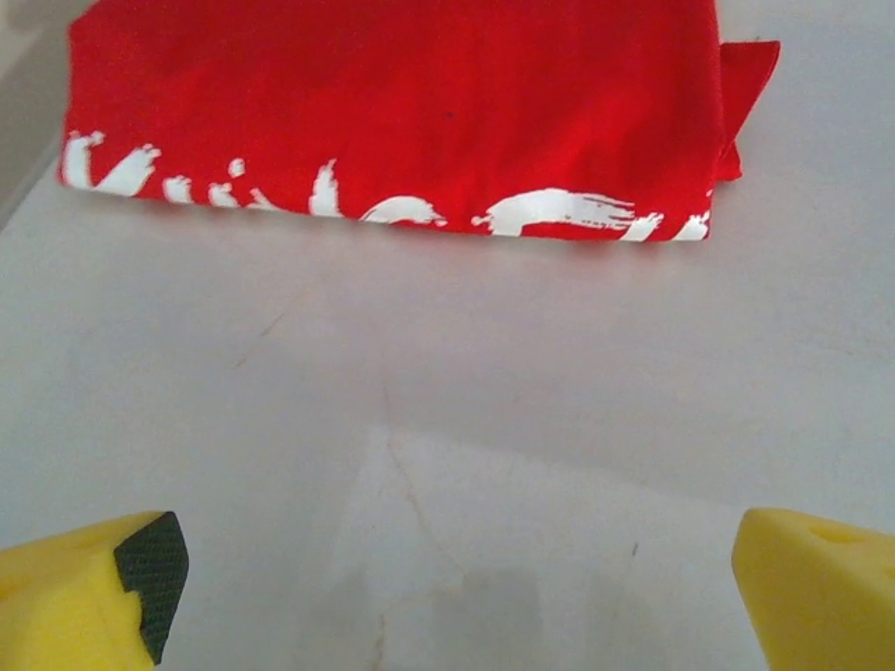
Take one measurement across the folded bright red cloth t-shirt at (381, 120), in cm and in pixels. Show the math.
True span ~ 24.4 cm
Endpoints: (65, 120), (746, 120)
Span in the image = 746 - 65 = 681 px
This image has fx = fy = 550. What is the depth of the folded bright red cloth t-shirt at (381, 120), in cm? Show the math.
Distance = focal length * true span / span in the image = 550 * 24.4 / 681 = 19.7 cm
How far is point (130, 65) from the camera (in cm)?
19.8
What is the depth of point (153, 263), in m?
0.21
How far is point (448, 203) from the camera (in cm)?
19.0
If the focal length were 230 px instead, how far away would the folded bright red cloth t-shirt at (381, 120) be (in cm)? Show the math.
Distance = focal length * true span / span in the image = 230 * 24.4 / 681 = 8.2 cm
